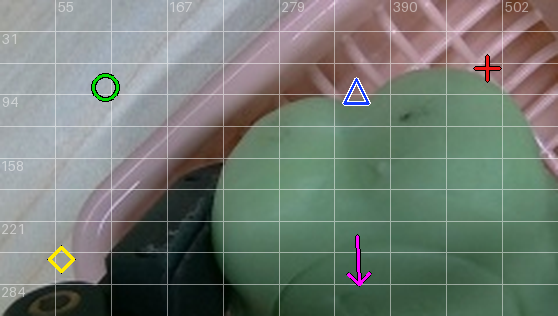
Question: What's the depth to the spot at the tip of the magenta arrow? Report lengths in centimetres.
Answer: 6.8

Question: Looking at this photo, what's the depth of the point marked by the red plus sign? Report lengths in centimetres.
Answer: 12.3

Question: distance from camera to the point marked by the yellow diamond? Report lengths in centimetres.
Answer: 14.4

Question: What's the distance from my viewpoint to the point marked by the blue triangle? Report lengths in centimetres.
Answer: 12.8

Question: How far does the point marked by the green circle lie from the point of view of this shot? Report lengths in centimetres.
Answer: 13.8

